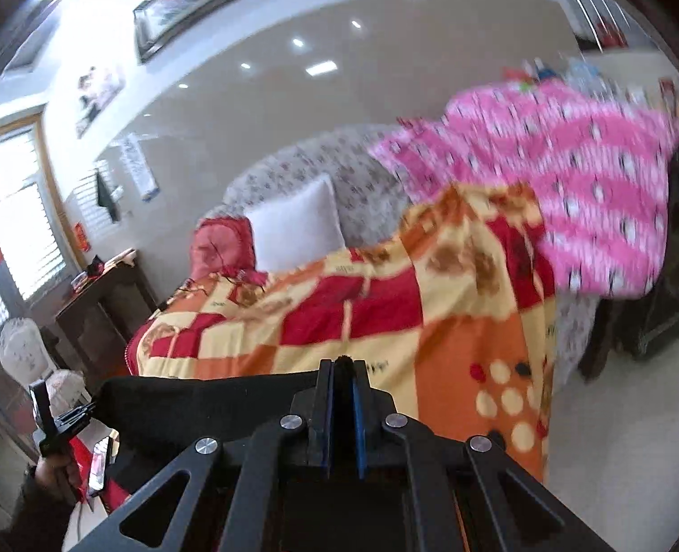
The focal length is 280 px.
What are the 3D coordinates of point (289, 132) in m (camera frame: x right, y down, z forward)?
(-0.251, -0.736, 1.261)

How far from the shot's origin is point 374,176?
1.020m

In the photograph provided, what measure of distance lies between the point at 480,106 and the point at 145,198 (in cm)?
201.4

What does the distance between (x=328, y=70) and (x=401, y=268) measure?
3.621 ft

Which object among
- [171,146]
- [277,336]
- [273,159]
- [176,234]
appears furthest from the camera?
[176,234]

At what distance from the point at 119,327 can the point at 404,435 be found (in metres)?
2.988

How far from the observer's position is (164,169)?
140.5 cm

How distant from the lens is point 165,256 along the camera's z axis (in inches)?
67.16

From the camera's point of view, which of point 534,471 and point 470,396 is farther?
point 470,396

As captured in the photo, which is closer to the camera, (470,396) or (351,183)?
(470,396)

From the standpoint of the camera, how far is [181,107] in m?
1.218

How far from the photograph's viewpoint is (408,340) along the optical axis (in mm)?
403

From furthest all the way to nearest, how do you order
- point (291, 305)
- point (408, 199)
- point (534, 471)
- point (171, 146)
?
1. point (171, 146)
2. point (408, 199)
3. point (291, 305)
4. point (534, 471)

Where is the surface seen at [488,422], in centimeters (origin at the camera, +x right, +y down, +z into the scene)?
(16.4, 15.6, 23.8)

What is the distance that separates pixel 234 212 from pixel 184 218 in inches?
24.95

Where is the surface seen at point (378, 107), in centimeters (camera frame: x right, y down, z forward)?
(18.9, -82.2, 115.4)

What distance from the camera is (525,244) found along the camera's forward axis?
1.542ft

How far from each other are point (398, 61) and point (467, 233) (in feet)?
3.500

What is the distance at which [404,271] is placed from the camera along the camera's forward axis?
0.634m

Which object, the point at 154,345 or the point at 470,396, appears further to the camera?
the point at 154,345

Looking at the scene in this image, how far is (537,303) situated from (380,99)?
1.174m

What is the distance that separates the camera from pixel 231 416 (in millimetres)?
137

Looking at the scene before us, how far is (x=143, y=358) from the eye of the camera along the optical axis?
2.411ft
